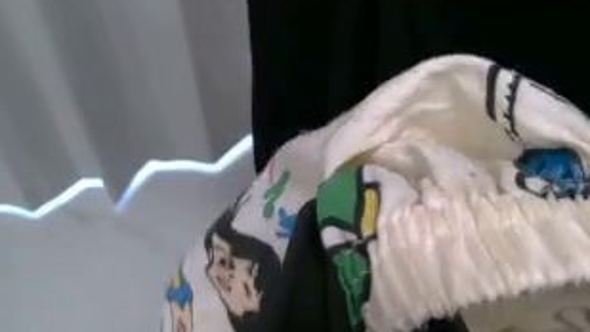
**Where along the depth axis is the spot at <58, 75>, counting from the camera, in feet?**
3.9

**Where along the depth axis is the spot at <109, 226>, counting from the camera, in feet?**
4.5

**Where along the depth axis is the spot at <178, 214>, counting from the camera, in feet?**
4.6

**Where along the depth axis is the spot at <10, 62>, counting from the camera, in feet?**
3.7

